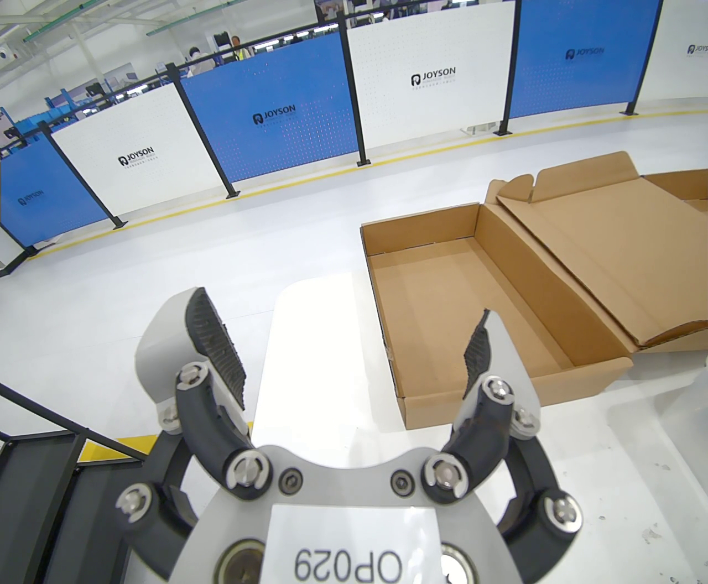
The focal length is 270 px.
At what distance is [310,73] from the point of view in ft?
7.228

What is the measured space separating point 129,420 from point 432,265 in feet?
4.769

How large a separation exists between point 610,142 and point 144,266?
4.045m

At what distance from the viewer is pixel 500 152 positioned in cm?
228.3

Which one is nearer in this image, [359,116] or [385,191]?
[385,191]

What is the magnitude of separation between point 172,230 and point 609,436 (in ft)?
9.781

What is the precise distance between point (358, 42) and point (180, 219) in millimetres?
2226

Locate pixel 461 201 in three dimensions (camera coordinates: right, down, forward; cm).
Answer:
(83.5, -69.6, 186.3)

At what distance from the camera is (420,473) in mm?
61

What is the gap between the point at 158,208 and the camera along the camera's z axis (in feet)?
9.340

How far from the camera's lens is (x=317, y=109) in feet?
7.894

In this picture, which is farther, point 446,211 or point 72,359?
point 72,359

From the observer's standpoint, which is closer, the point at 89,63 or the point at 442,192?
the point at 442,192

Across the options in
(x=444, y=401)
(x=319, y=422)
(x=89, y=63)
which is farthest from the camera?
(x=89, y=63)

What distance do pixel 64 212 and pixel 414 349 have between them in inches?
154.96

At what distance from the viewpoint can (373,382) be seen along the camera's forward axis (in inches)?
12.59

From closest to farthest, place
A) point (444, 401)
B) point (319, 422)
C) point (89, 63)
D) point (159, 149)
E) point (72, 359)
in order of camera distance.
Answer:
point (444, 401), point (319, 422), point (72, 359), point (159, 149), point (89, 63)

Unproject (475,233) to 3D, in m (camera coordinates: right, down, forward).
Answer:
(0.236, -0.117, 0.470)

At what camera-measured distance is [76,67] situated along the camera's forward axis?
9.730 ft

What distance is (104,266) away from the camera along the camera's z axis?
219.6 centimetres

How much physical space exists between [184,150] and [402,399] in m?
3.171

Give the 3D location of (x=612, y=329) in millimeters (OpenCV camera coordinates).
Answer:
(258, 29, 240)

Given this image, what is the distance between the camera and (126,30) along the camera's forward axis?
285.8cm
